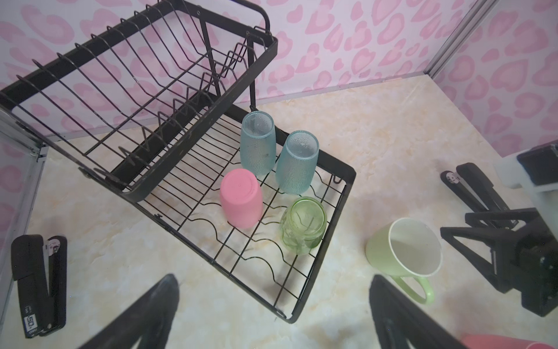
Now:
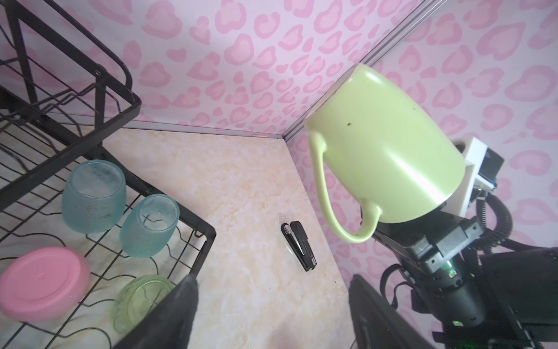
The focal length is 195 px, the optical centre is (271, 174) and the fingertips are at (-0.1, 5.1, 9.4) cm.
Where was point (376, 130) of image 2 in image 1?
out of view
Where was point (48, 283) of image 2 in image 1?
[243, 189]
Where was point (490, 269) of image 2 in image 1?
out of view
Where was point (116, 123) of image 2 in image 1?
[263, 59]
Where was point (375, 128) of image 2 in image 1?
out of view
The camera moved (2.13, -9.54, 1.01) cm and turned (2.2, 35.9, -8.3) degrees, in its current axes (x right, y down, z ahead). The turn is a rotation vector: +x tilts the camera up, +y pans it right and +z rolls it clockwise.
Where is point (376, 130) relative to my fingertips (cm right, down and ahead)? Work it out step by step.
Same point in image 1: out of view, so can't triangulate
Depth by eye ≈ 13.2 cm
Right of the camera ≈ 7.2 cm
Down from the camera ≈ -2.8 cm
From the fingertips = (right, down, depth) − fingertips = (7.2, -2.8, 13.2) − (-0.1, 5.1, 9.4) = (7.3, -7.9, 3.8) cm
Between the fingers? no
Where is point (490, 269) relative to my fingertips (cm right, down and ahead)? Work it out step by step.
Same point in image 1: out of view, so can't triangulate
Depth by eye ≈ 19.2 cm
Right of the camera ≈ 21.7 cm
Down from the camera ≈ 8.7 cm
From the fingertips = (right, down, depth) − fingertips = (21.7, 8.7, 19.2) − (-0.1, 5.1, 9.4) = (21.8, 3.6, 9.8) cm
Between the fingers? no
